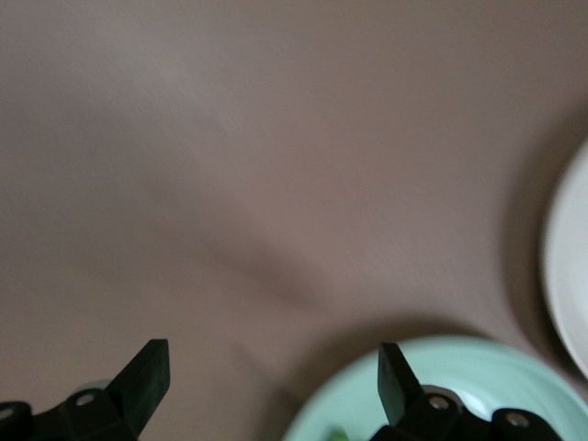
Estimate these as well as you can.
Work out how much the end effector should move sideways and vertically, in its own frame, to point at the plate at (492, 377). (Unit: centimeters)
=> 12.8 cm right, then 3.4 cm down.
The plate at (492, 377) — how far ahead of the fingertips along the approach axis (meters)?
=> 0.046 m.
